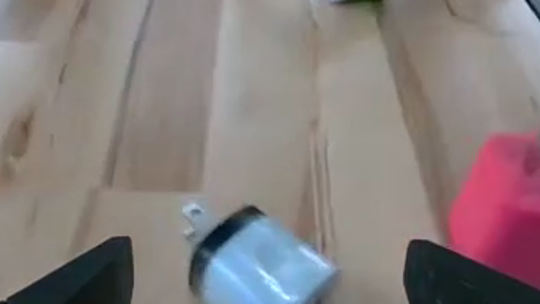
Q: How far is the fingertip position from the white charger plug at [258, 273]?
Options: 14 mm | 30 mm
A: 30 mm
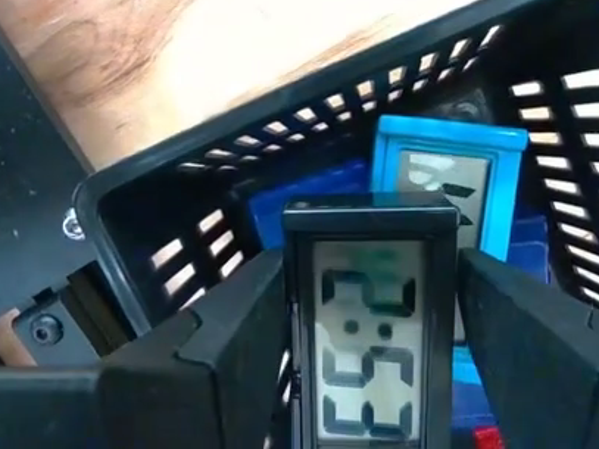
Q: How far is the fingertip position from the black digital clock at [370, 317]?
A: 16 mm
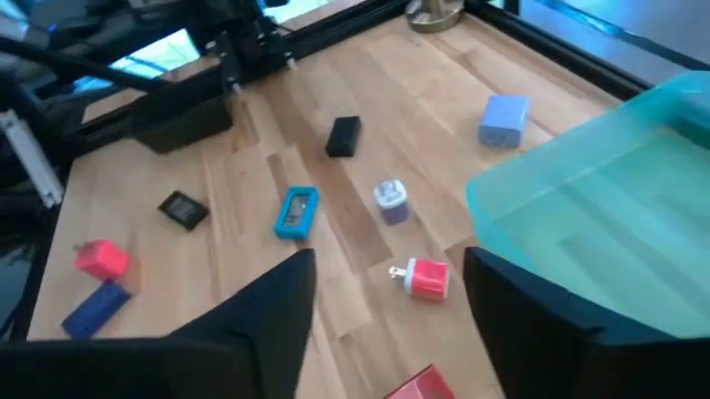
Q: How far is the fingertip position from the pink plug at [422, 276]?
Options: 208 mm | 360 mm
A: 208 mm
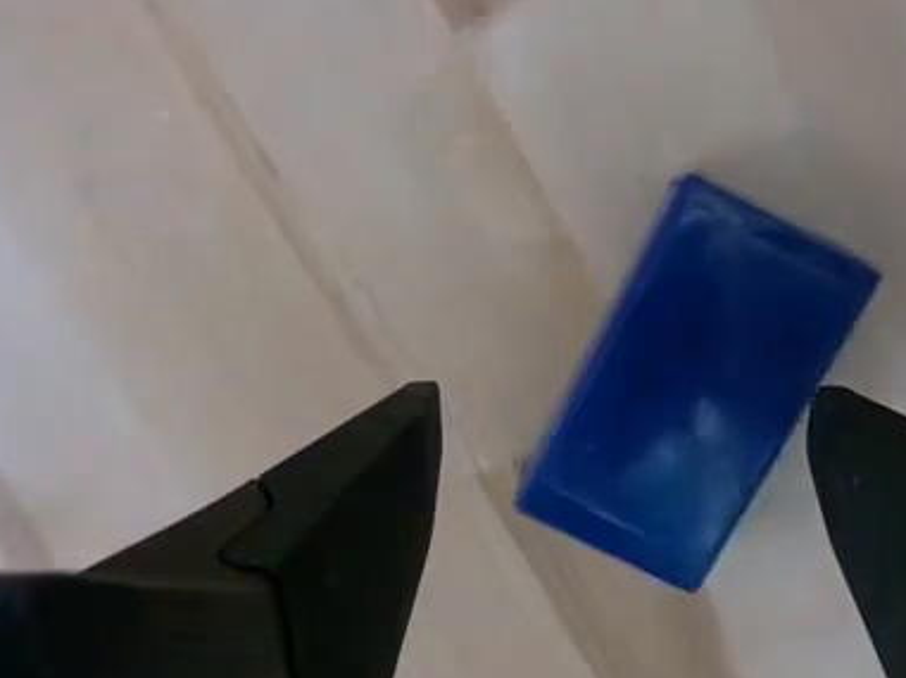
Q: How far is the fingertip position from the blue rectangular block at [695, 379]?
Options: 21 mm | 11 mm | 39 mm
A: 21 mm
